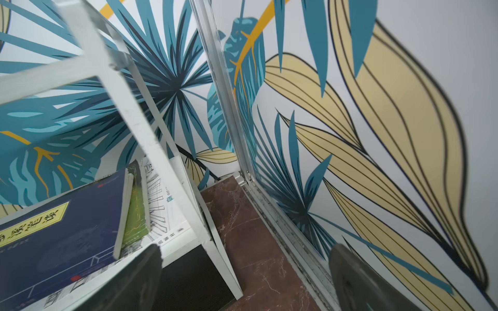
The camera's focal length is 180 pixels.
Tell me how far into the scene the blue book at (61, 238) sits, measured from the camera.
~0.192 meters.
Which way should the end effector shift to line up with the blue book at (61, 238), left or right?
Left.
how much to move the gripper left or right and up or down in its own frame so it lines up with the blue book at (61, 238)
Left 0.204 meters / down 0.077 meters.
